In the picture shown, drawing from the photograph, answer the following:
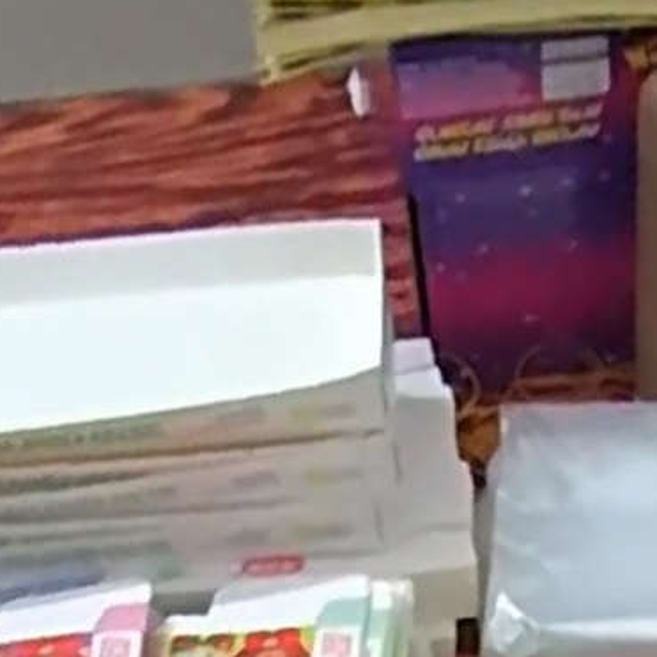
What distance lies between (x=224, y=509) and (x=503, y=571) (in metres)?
0.126

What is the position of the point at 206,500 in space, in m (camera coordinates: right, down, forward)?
(-0.050, 0.070, 0.578)

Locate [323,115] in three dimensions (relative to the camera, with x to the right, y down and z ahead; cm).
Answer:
(-0.4, -17.3, 118.2)

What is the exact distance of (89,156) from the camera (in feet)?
3.673

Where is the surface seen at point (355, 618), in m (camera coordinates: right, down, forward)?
(0.010, 0.112, 0.543)

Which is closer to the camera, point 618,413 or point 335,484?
point 335,484

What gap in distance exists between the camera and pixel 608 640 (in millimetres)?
580

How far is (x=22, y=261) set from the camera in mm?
671

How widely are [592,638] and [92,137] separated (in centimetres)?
70.2

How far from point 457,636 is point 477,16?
284mm

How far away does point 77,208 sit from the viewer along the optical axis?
1.063 meters

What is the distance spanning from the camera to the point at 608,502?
646mm

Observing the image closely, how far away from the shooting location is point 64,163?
1.118m

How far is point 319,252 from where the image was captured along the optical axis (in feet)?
2.183

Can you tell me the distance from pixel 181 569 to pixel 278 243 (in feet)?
0.524

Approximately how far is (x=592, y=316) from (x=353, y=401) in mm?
266

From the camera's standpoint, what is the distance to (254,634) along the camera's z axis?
1.780 ft

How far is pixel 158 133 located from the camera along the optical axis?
1.145 metres

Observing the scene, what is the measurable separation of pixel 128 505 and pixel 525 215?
27.6cm

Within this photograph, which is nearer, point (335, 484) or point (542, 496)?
point (335, 484)
